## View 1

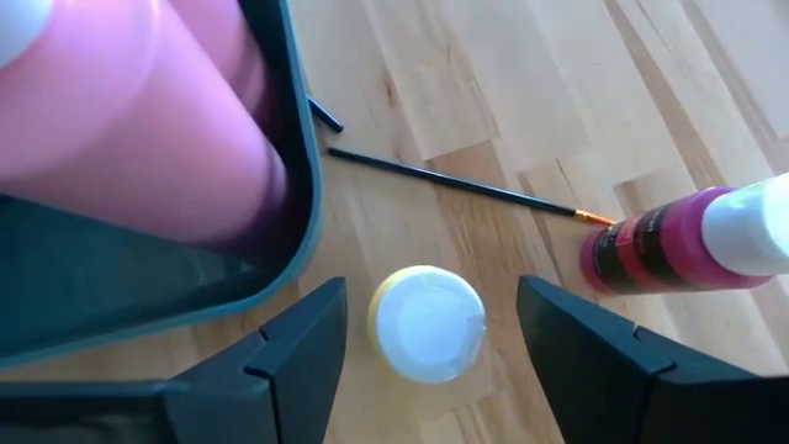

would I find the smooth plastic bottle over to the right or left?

right

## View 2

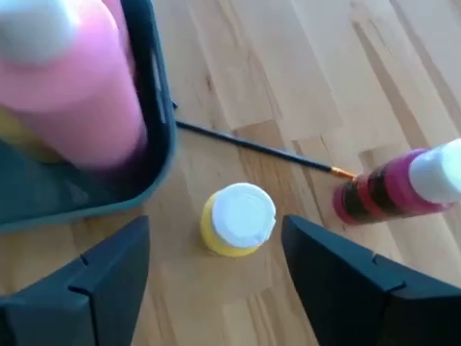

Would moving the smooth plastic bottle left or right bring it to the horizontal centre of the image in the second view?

right

